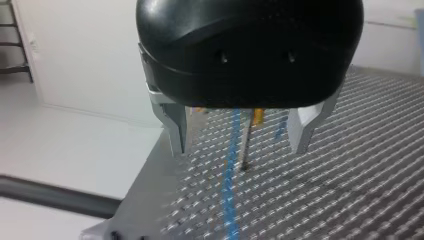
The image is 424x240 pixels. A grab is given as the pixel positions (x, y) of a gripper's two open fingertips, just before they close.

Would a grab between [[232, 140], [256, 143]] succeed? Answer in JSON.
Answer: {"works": true}

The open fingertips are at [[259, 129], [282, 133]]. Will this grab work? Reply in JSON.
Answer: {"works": false, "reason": "misses"}

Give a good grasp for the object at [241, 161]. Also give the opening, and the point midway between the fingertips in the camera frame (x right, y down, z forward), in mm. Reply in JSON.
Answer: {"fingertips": [[234, 138], [256, 143]], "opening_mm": 31, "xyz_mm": [43, 17, 432]}

